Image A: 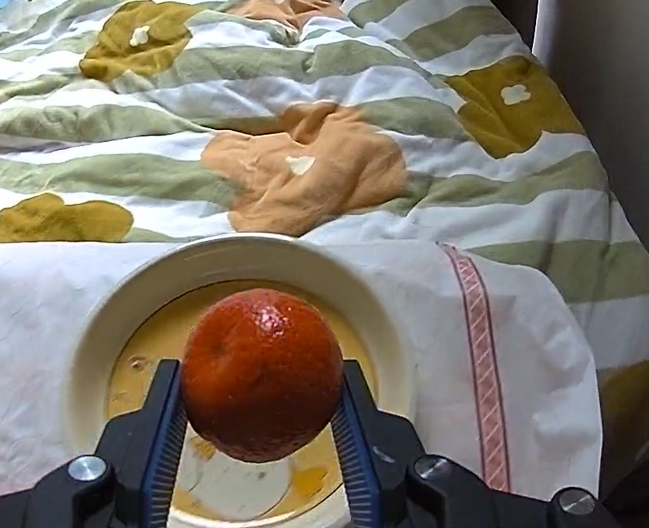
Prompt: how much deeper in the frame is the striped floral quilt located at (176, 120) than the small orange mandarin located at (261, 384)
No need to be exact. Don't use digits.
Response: Six hundred thirty millimetres.

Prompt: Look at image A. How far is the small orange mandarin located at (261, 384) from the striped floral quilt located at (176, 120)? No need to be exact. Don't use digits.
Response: Seven hundred twelve millimetres.

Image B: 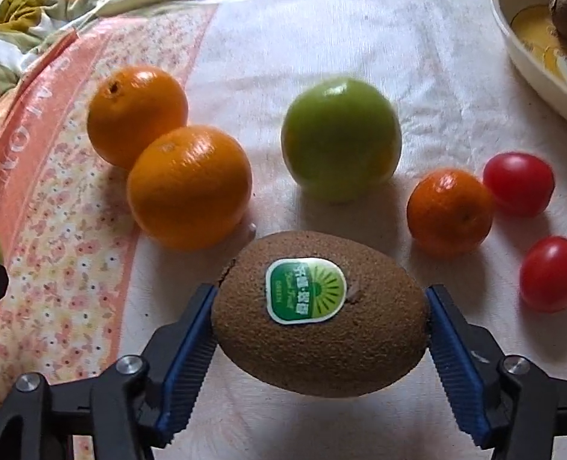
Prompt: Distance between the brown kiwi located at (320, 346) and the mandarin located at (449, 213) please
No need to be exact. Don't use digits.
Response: Seventy-seven millimetres.

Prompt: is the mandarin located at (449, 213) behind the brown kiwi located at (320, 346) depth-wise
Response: Yes.

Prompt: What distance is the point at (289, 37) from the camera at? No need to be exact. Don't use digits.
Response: Two hundred thirty-six millimetres.

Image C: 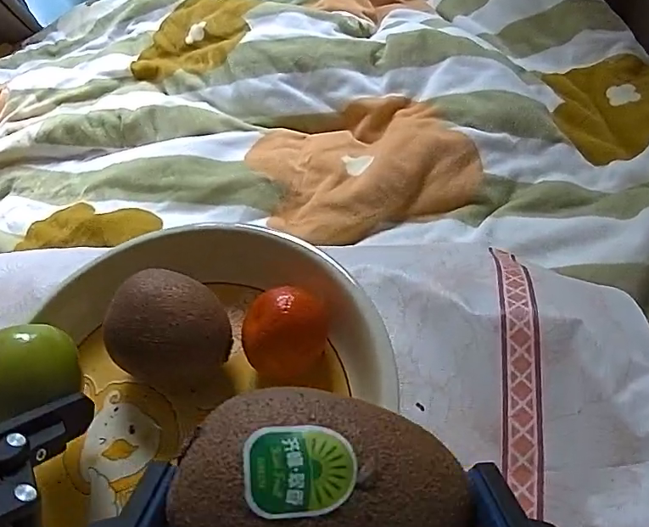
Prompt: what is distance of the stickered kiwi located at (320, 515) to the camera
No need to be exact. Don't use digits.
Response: Eighty-one millimetres.

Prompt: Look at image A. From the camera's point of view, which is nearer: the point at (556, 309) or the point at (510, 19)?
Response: The point at (556, 309).

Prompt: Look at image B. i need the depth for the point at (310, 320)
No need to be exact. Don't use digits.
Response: Eighty-nine millimetres.

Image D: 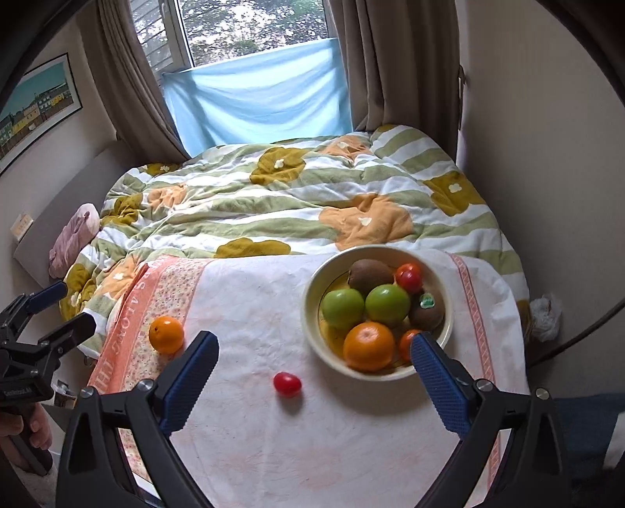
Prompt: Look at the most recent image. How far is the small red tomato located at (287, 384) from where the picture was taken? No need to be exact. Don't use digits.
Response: Two hundred fifty-two millimetres.

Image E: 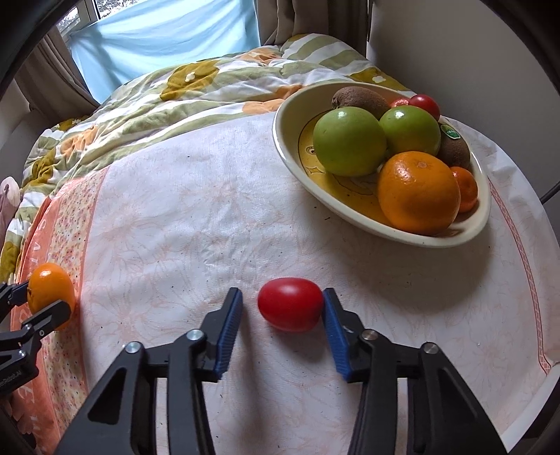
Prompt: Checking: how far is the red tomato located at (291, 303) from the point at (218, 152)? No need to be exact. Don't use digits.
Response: One hundred fifty-two millimetres.

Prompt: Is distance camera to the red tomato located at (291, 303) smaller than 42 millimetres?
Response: No.

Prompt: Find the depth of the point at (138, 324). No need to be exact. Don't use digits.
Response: One hundred twenty millimetres.

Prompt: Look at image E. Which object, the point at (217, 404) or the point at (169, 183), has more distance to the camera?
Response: The point at (169, 183).

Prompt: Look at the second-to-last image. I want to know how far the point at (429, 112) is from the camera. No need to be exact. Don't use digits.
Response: Nine hundred sixty-one millimetres.

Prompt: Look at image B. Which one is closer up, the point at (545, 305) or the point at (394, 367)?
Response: The point at (394, 367).

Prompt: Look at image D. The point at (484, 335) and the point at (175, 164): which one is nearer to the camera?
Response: The point at (484, 335).

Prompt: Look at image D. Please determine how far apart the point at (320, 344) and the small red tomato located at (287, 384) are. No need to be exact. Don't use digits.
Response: Sixty-three millimetres.

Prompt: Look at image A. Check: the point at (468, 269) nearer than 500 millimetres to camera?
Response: Yes.

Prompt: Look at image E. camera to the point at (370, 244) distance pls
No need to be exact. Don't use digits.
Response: One hundred thirty-seven millimetres.

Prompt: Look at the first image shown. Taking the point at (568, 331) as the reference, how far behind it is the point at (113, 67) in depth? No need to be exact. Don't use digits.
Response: Five hundred fifteen millimetres.

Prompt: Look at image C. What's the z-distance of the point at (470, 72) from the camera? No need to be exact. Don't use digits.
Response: Six hundred twenty-six millimetres.

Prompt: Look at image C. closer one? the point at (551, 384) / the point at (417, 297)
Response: The point at (551, 384).

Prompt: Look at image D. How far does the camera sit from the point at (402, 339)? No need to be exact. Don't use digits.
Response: Two hundred fifty-four millimetres.

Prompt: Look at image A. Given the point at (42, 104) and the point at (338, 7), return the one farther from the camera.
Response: The point at (338, 7).

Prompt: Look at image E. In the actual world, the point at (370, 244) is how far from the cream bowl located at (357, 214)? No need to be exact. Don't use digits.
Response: Forty millimetres.

